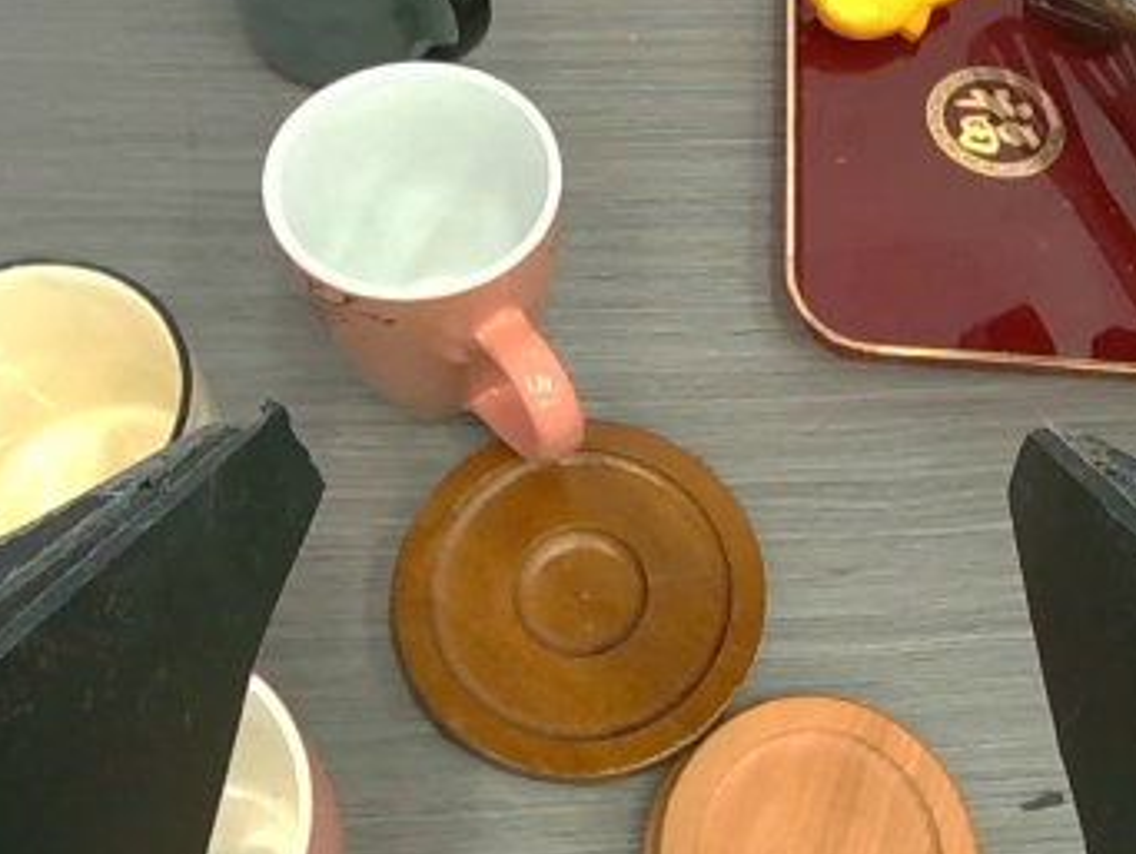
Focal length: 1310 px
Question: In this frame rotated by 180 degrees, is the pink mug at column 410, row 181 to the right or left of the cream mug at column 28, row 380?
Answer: left

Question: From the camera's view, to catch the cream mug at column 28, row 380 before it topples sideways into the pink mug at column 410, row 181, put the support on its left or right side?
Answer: right

